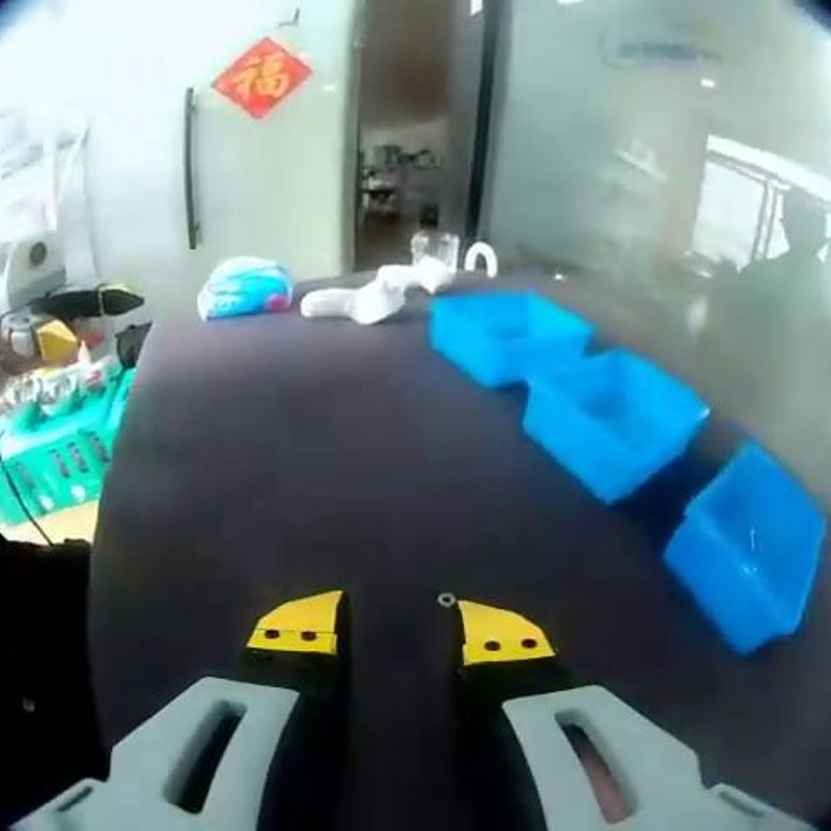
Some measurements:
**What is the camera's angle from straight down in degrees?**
53

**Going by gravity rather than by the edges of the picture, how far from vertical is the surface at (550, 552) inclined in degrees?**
90

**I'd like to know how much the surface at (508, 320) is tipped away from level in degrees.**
68

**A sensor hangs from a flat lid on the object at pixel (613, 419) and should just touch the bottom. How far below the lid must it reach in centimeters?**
4.7

